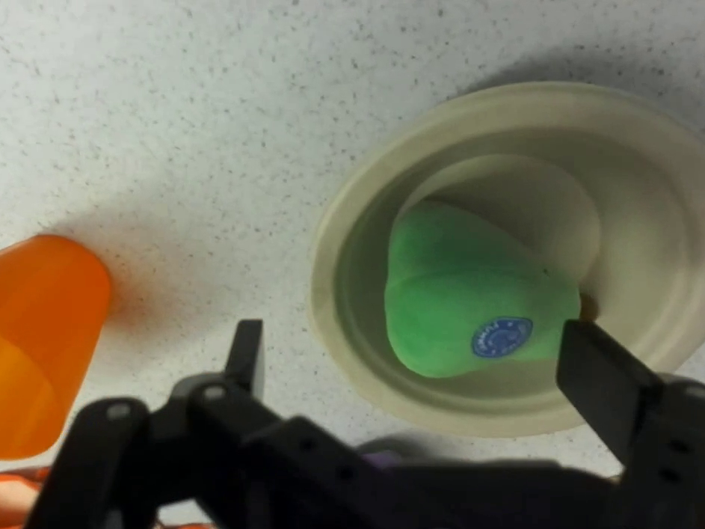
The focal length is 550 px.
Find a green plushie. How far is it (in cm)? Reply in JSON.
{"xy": [480, 305], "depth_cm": 17.7}
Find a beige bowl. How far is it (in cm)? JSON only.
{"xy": [553, 156], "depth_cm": 21.1}
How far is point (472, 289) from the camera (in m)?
0.18
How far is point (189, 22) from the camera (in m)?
0.21
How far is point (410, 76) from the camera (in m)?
0.21
